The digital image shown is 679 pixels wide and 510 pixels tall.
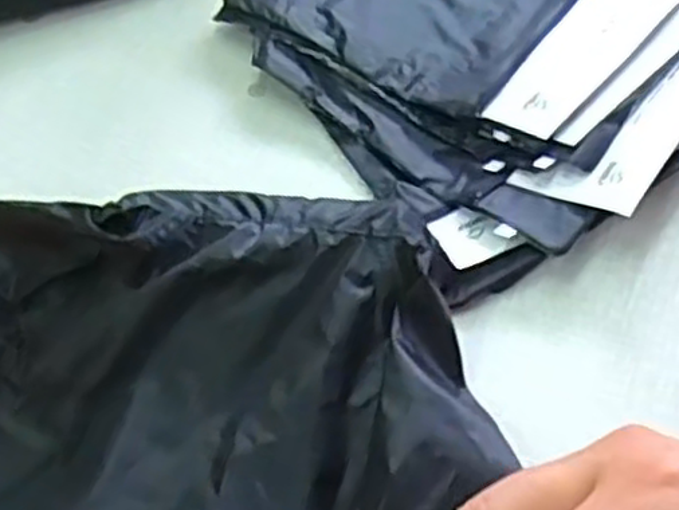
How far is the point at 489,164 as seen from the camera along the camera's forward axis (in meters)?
0.65

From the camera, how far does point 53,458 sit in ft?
1.77

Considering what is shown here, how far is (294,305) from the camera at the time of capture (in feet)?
1.86

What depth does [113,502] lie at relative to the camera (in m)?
0.52

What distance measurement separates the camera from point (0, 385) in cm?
56.6

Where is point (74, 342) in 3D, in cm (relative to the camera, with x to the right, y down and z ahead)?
(-15.7, 5.1, 56.6)

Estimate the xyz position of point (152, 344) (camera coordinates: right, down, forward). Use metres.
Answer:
(-0.108, 0.051, 0.551)

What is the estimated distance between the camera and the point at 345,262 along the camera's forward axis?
56.9 centimetres

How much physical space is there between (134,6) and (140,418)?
40.1 cm

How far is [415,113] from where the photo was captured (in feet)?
2.23

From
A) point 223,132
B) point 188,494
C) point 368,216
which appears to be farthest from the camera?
point 223,132

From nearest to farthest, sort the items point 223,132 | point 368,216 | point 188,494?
1. point 188,494
2. point 368,216
3. point 223,132

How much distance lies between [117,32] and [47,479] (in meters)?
0.39

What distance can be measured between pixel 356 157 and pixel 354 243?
11.9 cm

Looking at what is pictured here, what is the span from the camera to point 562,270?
601 mm

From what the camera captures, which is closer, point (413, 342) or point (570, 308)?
point (413, 342)

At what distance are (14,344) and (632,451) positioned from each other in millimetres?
436

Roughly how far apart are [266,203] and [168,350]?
112 mm

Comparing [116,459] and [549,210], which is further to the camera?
[549,210]

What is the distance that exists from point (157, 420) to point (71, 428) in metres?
0.05

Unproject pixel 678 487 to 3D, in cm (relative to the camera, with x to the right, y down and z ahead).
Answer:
(7.6, 5.2, 21.2)

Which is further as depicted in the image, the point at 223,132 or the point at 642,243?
the point at 223,132

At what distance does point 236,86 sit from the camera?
71.9 cm
